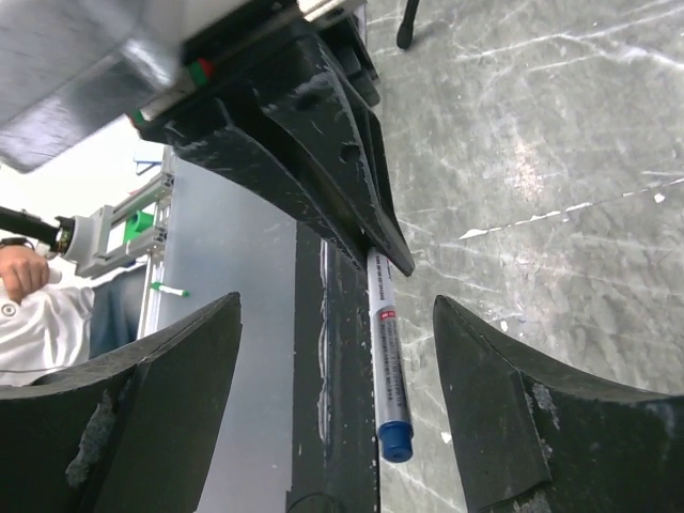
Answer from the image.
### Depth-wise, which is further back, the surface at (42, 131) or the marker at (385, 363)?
The marker at (385, 363) sits farther back.

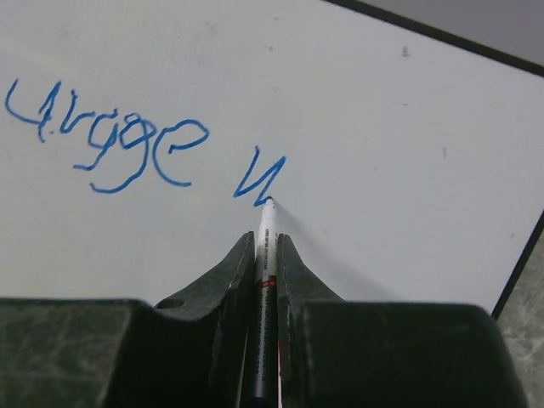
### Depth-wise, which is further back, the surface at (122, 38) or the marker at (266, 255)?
The surface at (122, 38) sits farther back.

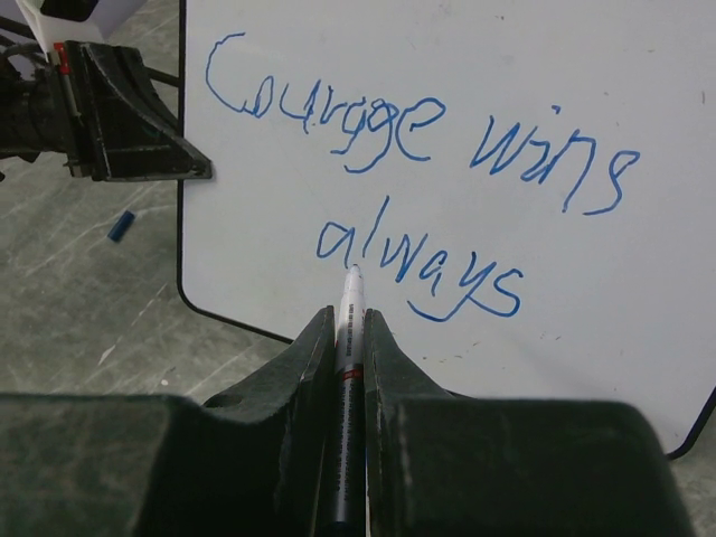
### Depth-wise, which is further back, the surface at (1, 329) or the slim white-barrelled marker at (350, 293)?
The surface at (1, 329) sits farther back.

